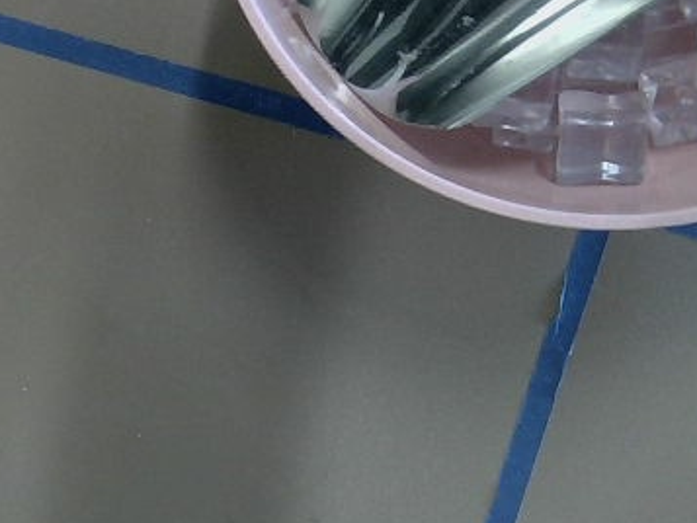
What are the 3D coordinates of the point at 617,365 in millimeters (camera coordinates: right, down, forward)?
(94, 37, 322)

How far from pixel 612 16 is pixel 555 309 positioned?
0.114 meters

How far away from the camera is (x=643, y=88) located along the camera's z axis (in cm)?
27.2

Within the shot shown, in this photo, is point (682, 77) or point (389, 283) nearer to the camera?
point (682, 77)

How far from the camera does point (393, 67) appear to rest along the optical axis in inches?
10.39

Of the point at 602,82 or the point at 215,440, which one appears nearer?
the point at 602,82

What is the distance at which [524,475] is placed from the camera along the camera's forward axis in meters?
0.325

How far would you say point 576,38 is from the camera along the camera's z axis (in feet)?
0.803

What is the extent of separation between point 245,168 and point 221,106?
0.078 feet

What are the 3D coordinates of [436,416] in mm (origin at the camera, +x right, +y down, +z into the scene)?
(31, 56, 325)

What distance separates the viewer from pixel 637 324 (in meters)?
0.321

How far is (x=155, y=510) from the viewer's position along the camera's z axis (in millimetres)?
330

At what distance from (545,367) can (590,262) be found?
0.131 feet

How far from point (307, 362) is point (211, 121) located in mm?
93

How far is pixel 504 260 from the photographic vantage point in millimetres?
322

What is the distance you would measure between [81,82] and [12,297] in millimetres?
83

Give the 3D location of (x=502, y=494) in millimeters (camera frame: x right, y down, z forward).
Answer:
(55, 83, 326)

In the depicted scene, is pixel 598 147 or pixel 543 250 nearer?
pixel 598 147

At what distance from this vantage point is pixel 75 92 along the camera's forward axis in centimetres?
32.3

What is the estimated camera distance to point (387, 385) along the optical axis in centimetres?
32.5

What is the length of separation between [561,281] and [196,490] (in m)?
0.152
